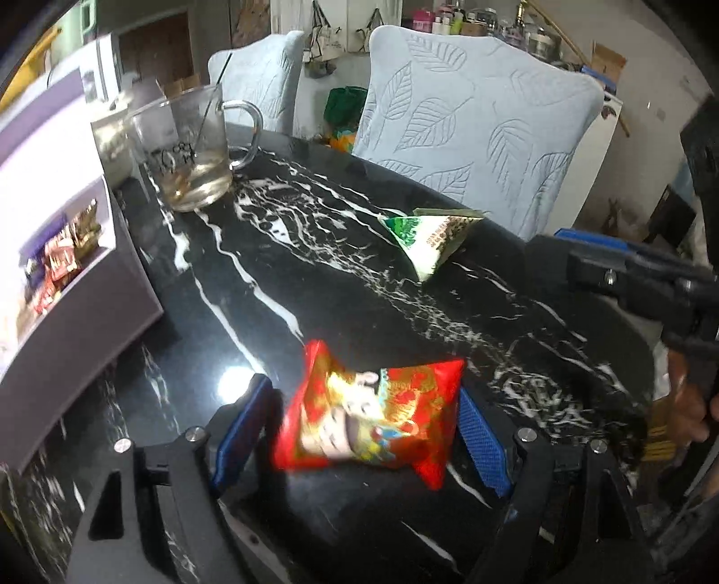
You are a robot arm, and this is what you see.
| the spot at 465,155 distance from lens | 38.9 centimeters |
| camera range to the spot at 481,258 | 17.9 centimeters |
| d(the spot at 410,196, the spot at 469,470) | 21.2 centimeters |
